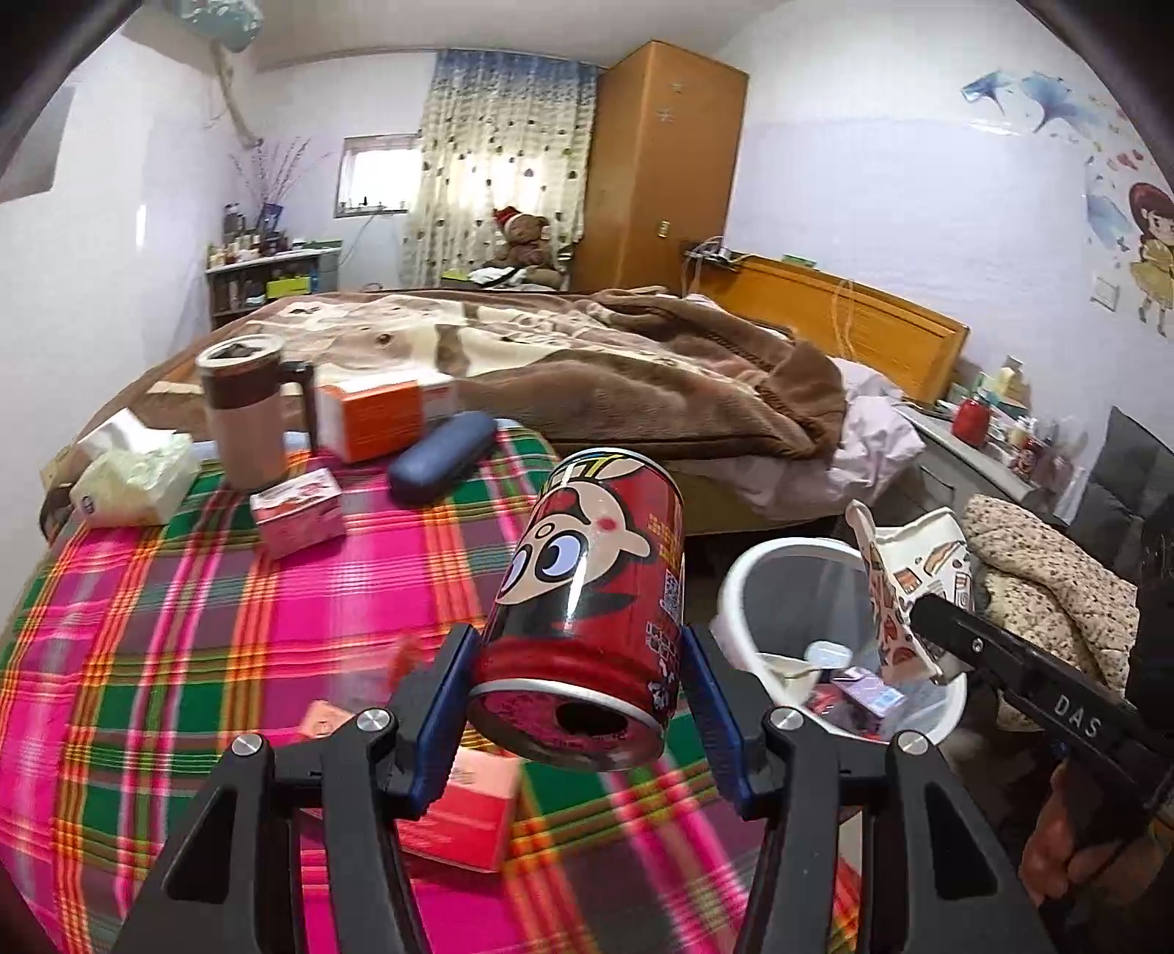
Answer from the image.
Between saying the mug is on the photo's right and saying it is on the photo's left, which is accurate, the first or the second?
(1) the second
(2) the first
(1)
Taking x to grow rightward, would the offset dx = x_object - x_centre for the mug be negative or positive?
(1) negative
(2) positive
(1)
